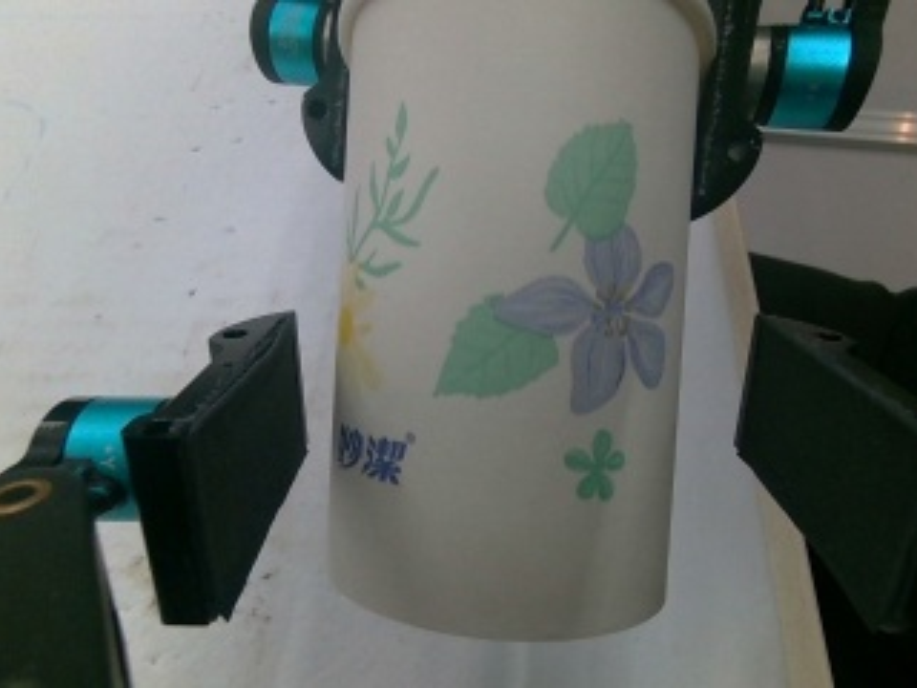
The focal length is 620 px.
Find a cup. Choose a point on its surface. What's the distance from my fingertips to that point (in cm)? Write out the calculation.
Where the fingertips would meet: at (520, 384), depth ≈ 11.4 cm
Cup: at (511, 328), depth ≈ 8.0 cm
Ahead = object depth − fingertip depth = 8.0 − 11.4 = -3.4 cm
Right of the fingertips ≈ -0.4 cm
Down from the fingertips ≈ -0.9 cm
Straight-line distance = √(ahead² + right² + down²) = √((-3.4)² + (-0.4)² + (-0.9)²) = 3.5 cm
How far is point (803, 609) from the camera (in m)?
0.169
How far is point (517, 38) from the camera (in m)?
0.079
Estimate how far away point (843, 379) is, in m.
0.078
